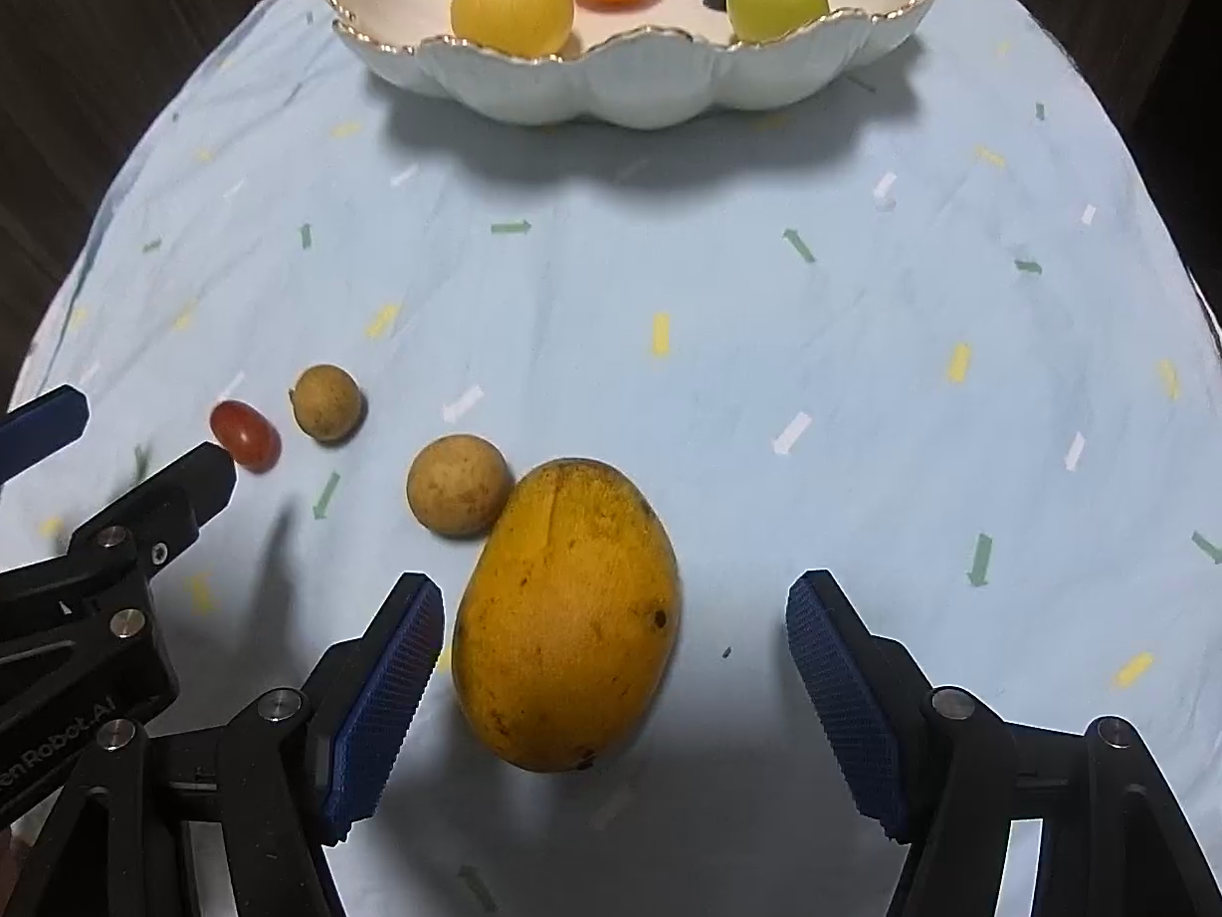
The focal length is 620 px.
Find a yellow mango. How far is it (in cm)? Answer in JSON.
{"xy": [564, 612], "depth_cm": 12.0}
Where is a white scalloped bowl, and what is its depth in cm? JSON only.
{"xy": [634, 81], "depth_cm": 16.7}
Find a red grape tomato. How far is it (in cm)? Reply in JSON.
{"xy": [244, 434], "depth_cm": 16.8}
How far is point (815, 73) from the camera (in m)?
0.175
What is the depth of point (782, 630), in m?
0.144
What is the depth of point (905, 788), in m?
0.062
